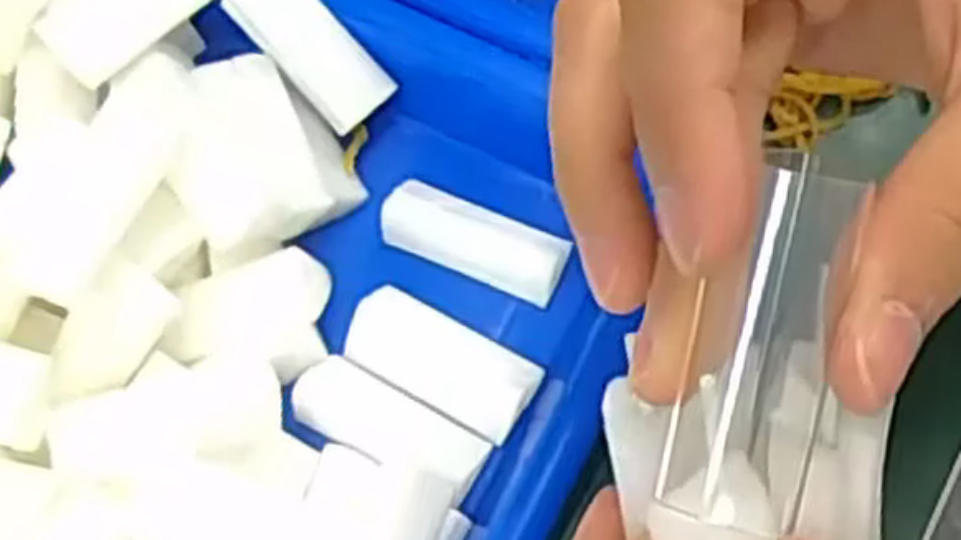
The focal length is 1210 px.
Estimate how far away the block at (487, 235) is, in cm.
30.3
